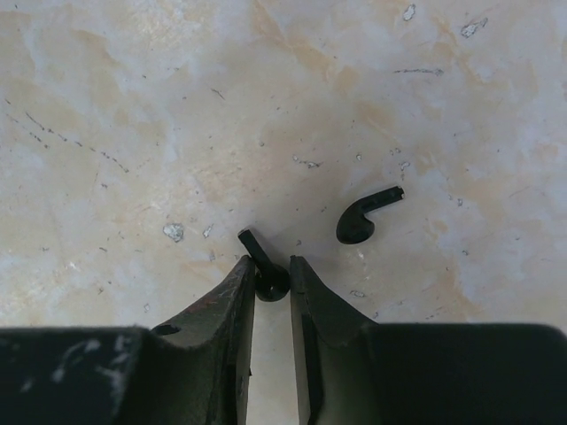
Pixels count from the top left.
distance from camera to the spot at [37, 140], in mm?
147 millimetres
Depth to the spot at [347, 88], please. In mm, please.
138 millimetres
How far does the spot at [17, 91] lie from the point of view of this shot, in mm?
143 millimetres
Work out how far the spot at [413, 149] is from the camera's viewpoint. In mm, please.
141 millimetres
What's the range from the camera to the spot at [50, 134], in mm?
146 millimetres
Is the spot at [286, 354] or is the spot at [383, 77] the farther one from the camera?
The spot at [286, 354]
